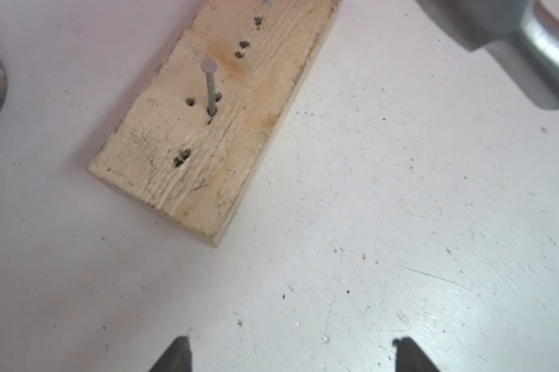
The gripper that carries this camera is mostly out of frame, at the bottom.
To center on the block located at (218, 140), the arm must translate left.
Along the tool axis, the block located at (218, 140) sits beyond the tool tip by 0.121 meters.
